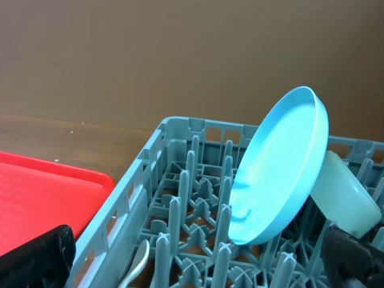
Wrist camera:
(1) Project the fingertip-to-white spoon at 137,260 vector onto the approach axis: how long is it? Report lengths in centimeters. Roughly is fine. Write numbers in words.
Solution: thirteen centimetres
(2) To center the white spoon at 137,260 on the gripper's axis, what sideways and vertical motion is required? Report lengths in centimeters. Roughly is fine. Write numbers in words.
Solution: left seven centimetres, down sixteen centimetres
